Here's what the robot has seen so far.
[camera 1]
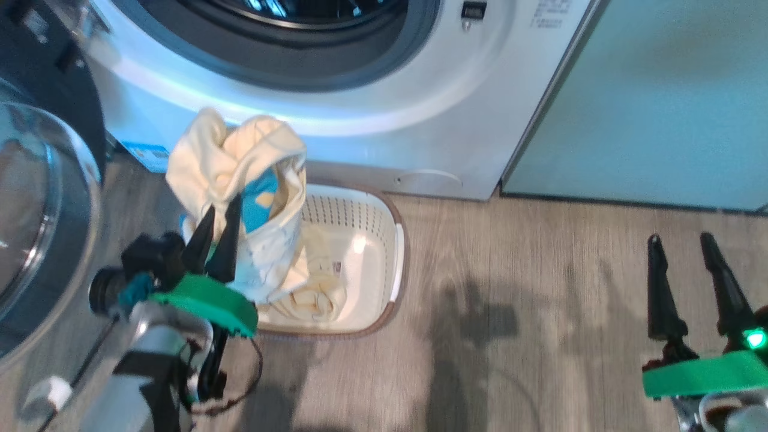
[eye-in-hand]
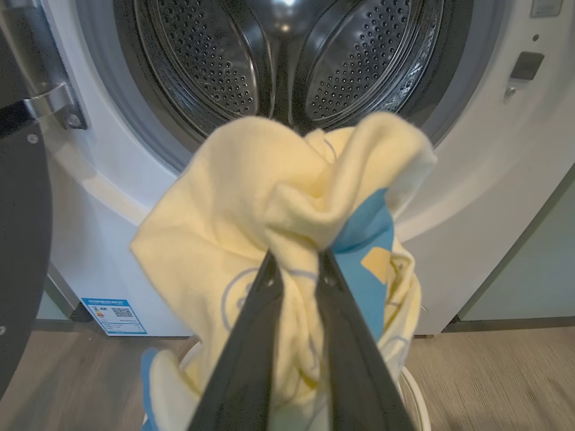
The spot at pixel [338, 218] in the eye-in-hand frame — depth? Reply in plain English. Roughly 8.4 cm.
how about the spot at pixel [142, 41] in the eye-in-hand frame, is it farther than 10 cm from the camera Yep
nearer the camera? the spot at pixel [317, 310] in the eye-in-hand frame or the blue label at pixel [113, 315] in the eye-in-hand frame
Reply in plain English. The spot at pixel [317, 310] in the eye-in-hand frame is in front.
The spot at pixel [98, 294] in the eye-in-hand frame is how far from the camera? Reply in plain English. Maybe 42.4 cm.
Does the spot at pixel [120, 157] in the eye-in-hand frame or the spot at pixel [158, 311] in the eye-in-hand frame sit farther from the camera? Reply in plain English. The spot at pixel [158, 311] in the eye-in-hand frame is deeper.
